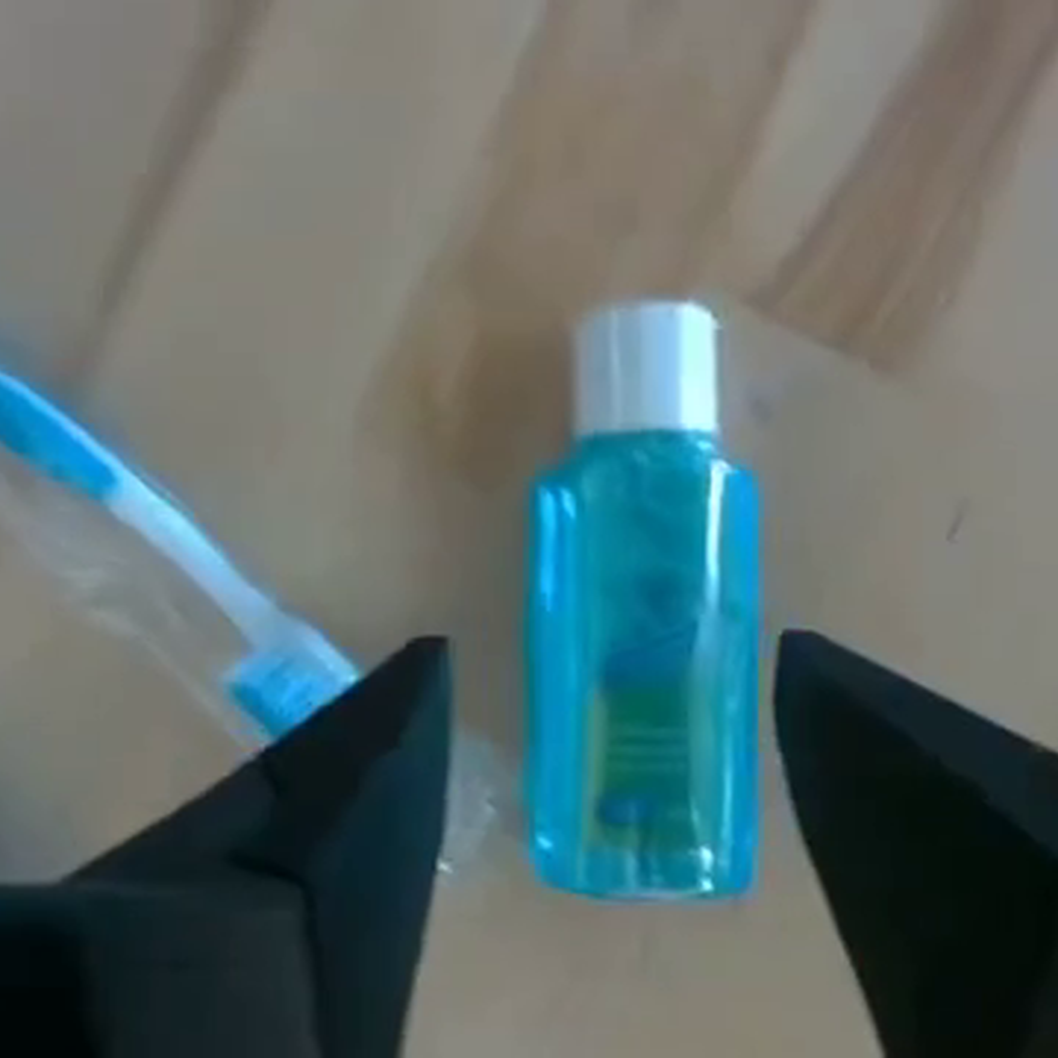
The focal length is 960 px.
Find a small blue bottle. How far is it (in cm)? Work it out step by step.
Position in the image: (633, 662)
Edge pixels: (645, 301), (645, 897)
Apparent size = 897 - 301 = 596 px
Physical size: about 8.3 cm
Depth = focal length * physical size / apparent size = 960 * 8.3 / 596 = 13.4 cm
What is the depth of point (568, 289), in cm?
16.6
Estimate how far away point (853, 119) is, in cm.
17.0
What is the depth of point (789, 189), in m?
0.169
